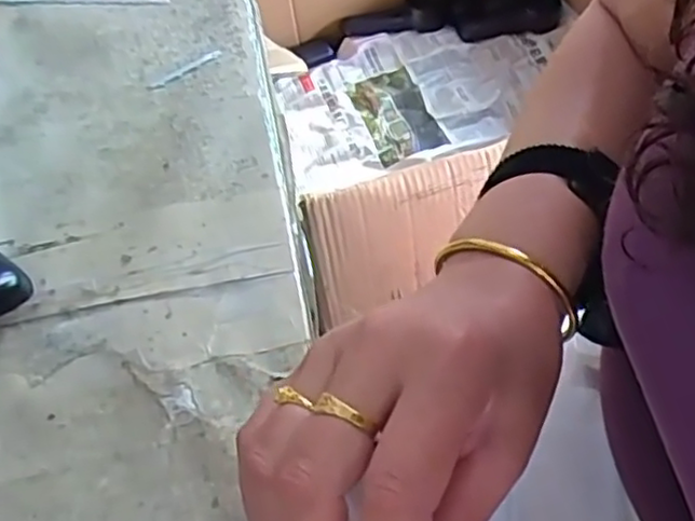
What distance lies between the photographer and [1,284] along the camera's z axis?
375 millimetres

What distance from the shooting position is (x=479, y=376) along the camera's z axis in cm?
21.1

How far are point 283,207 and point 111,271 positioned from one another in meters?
0.10

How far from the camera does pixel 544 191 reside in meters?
0.31

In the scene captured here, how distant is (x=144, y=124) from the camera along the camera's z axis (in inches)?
17.86

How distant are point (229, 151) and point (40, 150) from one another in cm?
11.3

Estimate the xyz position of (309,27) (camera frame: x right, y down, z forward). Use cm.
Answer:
(-5.3, -32.8, 101.2)

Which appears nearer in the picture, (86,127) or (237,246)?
(237,246)

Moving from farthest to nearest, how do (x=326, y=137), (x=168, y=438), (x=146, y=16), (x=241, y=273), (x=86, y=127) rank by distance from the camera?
1. (x=326, y=137)
2. (x=146, y=16)
3. (x=86, y=127)
4. (x=241, y=273)
5. (x=168, y=438)

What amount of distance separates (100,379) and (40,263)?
8.0cm

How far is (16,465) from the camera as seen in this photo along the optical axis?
1.147 ft

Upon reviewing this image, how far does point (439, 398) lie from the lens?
204mm

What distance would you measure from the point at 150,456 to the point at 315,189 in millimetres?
568

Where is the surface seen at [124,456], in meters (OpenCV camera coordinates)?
(-0.104, 0.092, 0.347)

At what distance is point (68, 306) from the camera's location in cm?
39.0

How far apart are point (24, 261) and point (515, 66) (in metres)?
0.73

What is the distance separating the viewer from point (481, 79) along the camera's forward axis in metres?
0.95

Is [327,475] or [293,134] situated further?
[293,134]

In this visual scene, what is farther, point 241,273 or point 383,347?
point 241,273

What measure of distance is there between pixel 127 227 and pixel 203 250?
0.05 metres

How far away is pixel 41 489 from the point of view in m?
0.34

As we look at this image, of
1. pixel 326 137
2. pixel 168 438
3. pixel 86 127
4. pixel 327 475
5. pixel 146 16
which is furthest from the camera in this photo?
pixel 326 137

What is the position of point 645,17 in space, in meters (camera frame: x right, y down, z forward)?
(0.149, -0.121, 0.347)
